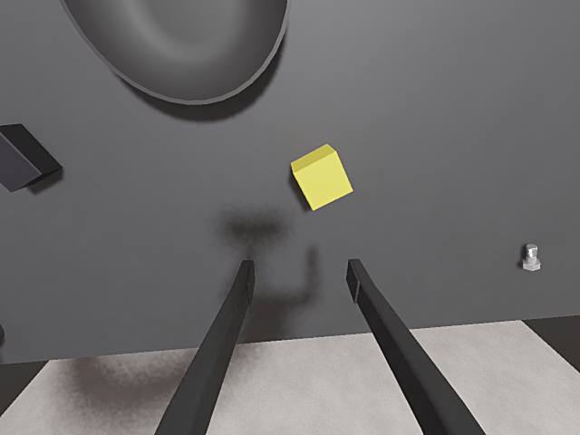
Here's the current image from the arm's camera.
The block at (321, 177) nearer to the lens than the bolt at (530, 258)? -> Yes.
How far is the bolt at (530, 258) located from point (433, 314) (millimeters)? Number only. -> 140
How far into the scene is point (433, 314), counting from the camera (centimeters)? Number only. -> 35.3
